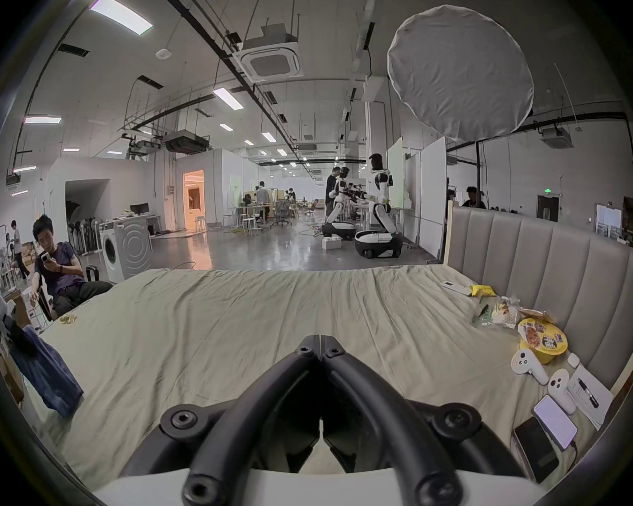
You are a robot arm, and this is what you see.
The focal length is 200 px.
what is distance of the surface at <435, 256> to the camera
I need it in meters. Roughly is fine.
2.5 meters from the camera.
what is distance of the surface at <196, 143> to the camera
I need it in meters. Roughly is fine.
5.4 meters from the camera.
what is distance of the surface at <403, 310> to the camera
I need it in meters. Roughly is fine.
0.6 meters from the camera.
what is distance of the surface at <246, 128> to the camera
I need it in meters. Roughly is fine.
6.3 meters from the camera.
what is distance of the surface at <226, 244> to the camera
I need it in meters. Roughly is fine.
4.2 meters from the camera.
what is distance of the surface at <210, 115> to the camera
I need it in meters. Roughly is fine.
5.2 meters from the camera.
What is the distance between the camera and the surface at <189, 272>? I need it in meters. Roughly is fine.
The surface at <189, 272> sits about 1.0 meters away.
what's the real distance the surface at <196, 143> to the surface at <189, 272>
I need it in meters. Roughly is fine.
It comes to 6.8 meters.
